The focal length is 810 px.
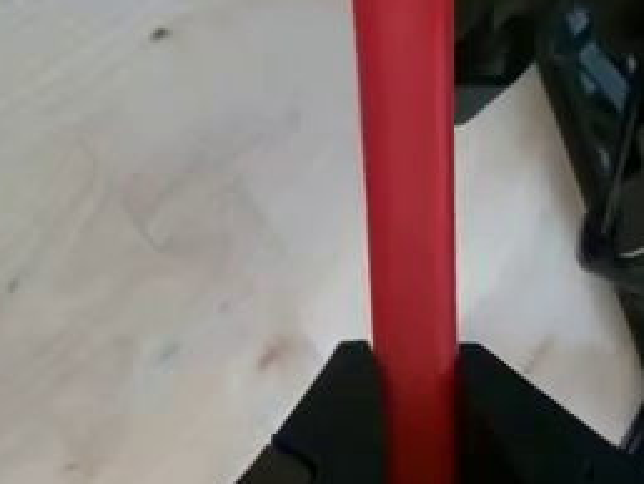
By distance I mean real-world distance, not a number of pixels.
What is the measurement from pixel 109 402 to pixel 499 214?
0.745ft

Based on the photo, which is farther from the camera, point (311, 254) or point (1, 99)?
point (311, 254)

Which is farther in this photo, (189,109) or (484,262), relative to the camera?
(484,262)

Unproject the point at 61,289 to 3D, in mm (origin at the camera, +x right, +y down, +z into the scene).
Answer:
(-85, 15, 266)

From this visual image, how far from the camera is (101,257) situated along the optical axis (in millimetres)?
275

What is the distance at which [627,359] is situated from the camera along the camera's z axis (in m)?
0.52

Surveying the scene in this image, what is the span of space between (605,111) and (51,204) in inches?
11.70

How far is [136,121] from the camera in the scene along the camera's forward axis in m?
0.28

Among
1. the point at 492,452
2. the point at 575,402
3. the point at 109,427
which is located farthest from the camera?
the point at 575,402

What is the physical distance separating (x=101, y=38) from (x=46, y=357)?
10.6 centimetres

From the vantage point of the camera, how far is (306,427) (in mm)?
79

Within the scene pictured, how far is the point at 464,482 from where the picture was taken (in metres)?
0.09

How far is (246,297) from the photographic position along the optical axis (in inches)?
12.45

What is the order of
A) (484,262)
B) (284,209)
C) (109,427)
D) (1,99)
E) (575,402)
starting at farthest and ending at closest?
(575,402)
(484,262)
(284,209)
(109,427)
(1,99)

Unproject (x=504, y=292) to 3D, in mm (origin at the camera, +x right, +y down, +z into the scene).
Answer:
(97, 26, 428)

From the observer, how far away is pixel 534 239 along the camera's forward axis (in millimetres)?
444

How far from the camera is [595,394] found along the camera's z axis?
1.635 ft

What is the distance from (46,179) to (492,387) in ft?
0.67

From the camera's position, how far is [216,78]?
0.30 metres

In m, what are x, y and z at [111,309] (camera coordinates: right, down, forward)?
(-0.072, 0.023, 0.278)

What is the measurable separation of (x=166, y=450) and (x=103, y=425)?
0.03m
